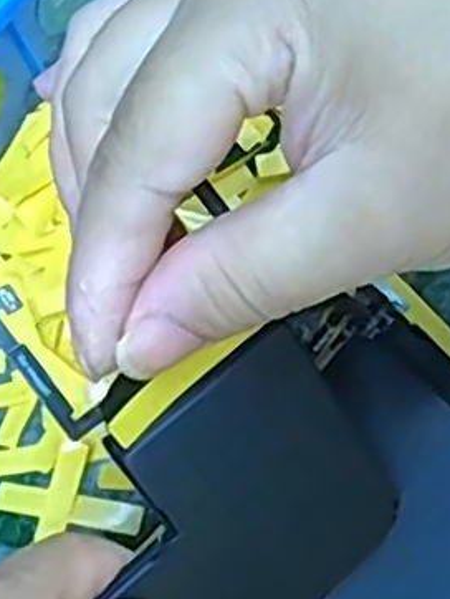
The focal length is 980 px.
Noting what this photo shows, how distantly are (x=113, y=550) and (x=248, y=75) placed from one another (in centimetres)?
9.7

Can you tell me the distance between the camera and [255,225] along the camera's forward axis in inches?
6.30

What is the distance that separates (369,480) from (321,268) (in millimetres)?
98

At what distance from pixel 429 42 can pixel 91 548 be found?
0.11m

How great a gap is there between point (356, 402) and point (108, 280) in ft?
0.31

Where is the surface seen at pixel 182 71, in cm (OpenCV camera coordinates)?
(-0.7, -3.5, 14.9)

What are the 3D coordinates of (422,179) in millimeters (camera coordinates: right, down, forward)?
(31, -19, 149)

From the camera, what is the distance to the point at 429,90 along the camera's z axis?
0.471 feet

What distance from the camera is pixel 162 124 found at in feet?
0.50

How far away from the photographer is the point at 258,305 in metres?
0.16

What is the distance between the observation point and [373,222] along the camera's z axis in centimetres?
15.1

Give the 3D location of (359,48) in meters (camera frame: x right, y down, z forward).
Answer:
(0.020, -0.038, 0.143)

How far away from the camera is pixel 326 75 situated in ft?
0.48

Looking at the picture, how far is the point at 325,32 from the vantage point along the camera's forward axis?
0.14 meters

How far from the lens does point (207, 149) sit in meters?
0.15

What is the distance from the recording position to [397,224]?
5.97 inches
